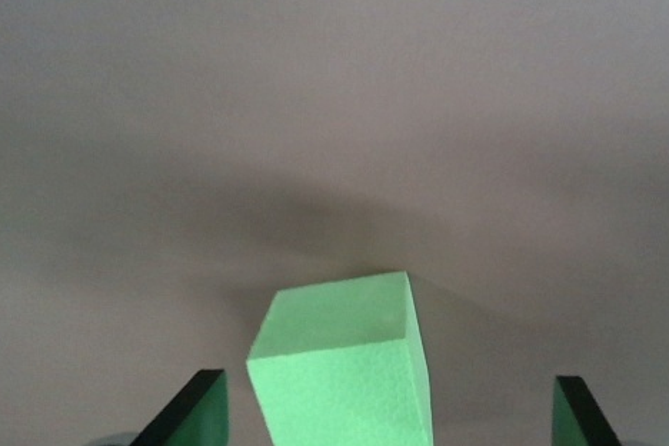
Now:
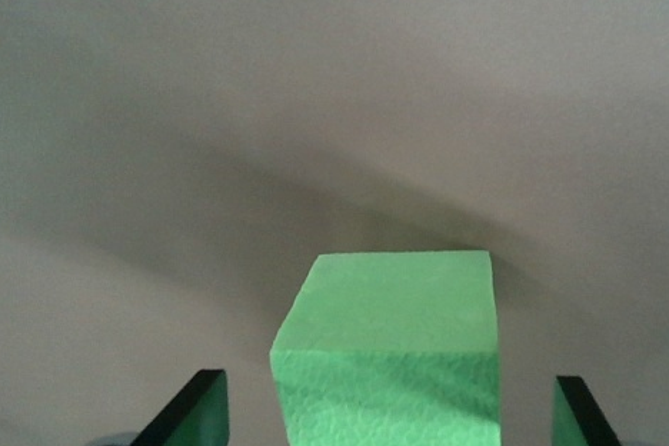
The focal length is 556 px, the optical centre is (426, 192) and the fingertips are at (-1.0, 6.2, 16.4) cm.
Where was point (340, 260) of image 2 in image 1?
[294, 293]
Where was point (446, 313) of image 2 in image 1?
[373, 319]
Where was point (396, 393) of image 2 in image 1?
[342, 380]
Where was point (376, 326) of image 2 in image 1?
[323, 334]
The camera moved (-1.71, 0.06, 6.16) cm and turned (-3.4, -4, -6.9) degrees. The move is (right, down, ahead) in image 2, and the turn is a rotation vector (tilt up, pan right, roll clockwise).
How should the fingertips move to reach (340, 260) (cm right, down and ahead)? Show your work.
Match in image 1: (294, 293)
Lens distortion: small, but the parallax is too slight for a reliable depth
Depth ≈ 18.6 cm
Right of the camera = (x − centre x) × depth / focal length = (340 − 426) × 18.6 / 556 = -2.9 cm
Down from the camera = (y − centre y) × depth / focal length = (260 − 192) × 18.6 / 556 = 2.3 cm
From the fingertips = (right, down, depth) − fingertips = (-2.9, 2.3, 18.6) − (-1.0, 6.2, 16.4) = (-1.9, -3.9, 2.2) cm
Is that point where the fingertips would close? no
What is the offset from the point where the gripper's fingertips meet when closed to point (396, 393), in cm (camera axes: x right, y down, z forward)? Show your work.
Match in image 1: (342, 380)
Lens distortion: small
Without the rotation = (342, 380) rotated by (3.4, 4, 6.9) degrees = (363, 334)
Disparity in y = 334 − 393 = -59 px
Pixels from centre = 334 − 192 = 142 px
Depth = (focal length × move down − pixels from centre × move ahead) / disparity = (556 × 0.06 − 142 × 6.16) / (-59) = (33.36 − 874.72) / (-59) = -841.36 / (-59) = 14.3 cm
Right of the camera = (x − centre x) × depth / focal length = (396 − 426) × 14.3 / 556 = -0.8 cm
Down from the camera = (y − centre y) × depth / focal length = (393 − 192) × 14.3 / 556 = 5.2 cm
From the fingertips = (right, down, depth) − fingertips = (-0.8, 5.2, 14.3) − (-1.0, 6.2, 16.4) = (0.2, -1.0, -2.1) cm
Is that point where the fingertips would close? maybe
